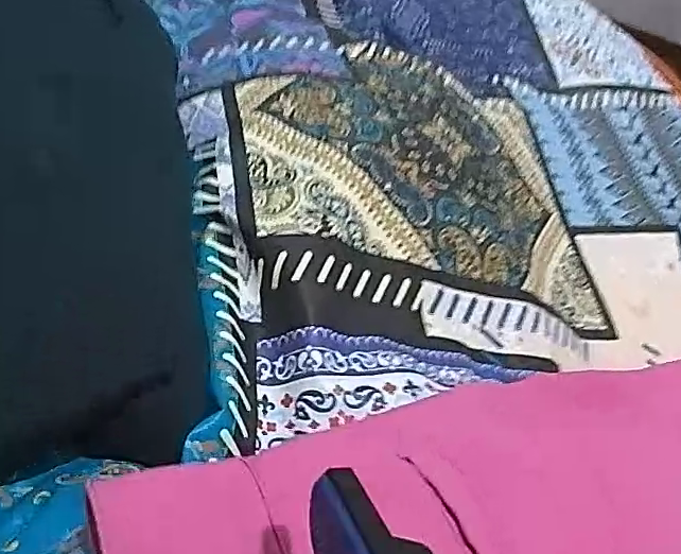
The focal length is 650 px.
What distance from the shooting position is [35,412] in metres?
0.198

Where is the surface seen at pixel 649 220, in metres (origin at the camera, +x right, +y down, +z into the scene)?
(0.225, -0.042, 0.429)

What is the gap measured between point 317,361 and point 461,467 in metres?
0.064

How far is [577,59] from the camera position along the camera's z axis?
50.7 centimetres

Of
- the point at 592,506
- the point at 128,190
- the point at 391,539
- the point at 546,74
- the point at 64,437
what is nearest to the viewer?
the point at 391,539

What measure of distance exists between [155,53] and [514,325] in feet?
0.706

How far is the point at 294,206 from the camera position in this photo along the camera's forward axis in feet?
0.872

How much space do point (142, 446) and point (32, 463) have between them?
0.044m

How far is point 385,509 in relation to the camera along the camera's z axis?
7.10 inches

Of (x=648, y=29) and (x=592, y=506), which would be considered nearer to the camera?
(x=592, y=506)

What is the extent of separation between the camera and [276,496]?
0.163 m

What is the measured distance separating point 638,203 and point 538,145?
8.5cm

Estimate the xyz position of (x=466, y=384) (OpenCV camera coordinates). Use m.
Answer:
(0.049, 0.040, 0.246)

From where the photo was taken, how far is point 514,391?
0.255m

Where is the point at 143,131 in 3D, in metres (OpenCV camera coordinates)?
(-0.082, -0.063, 0.265)

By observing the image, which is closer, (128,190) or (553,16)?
(128,190)

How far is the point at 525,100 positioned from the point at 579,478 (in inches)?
12.47

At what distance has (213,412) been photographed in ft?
0.677

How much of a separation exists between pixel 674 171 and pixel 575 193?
4.47 inches

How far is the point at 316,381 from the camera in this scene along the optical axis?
0.229 m

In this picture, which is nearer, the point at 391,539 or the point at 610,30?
the point at 391,539

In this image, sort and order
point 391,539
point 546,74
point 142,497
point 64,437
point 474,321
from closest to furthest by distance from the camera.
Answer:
point 391,539 < point 142,497 < point 64,437 < point 474,321 < point 546,74

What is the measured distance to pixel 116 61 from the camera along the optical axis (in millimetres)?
285
